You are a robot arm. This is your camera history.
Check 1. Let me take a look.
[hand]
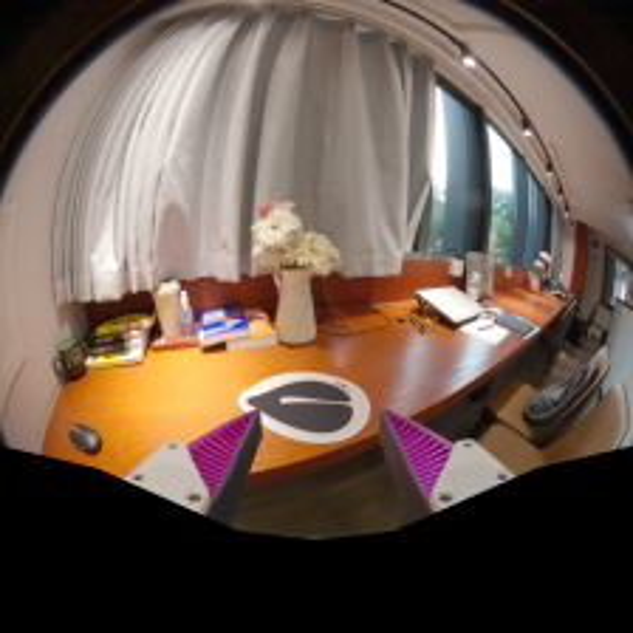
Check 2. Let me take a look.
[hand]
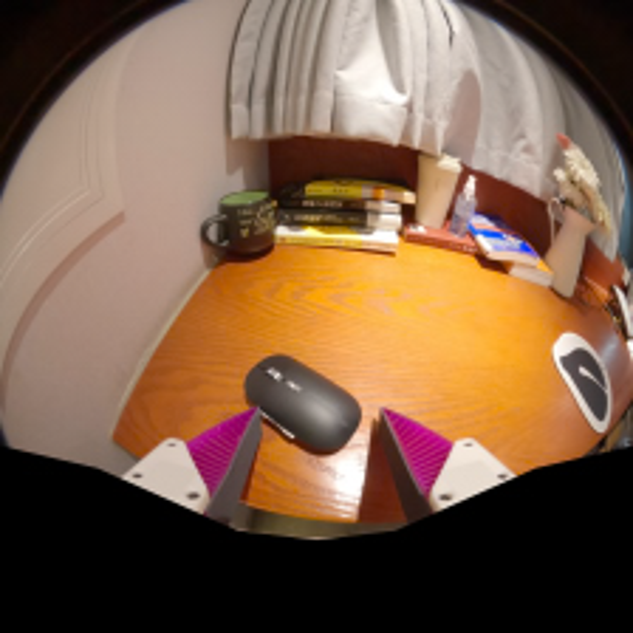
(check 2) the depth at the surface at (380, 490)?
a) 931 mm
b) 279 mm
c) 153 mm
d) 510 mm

c

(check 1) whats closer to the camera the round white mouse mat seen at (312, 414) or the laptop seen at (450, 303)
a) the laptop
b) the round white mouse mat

b

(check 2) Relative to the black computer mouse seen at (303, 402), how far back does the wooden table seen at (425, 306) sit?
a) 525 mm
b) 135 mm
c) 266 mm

b

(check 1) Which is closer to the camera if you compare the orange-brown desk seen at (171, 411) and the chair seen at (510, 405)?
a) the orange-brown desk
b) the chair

a

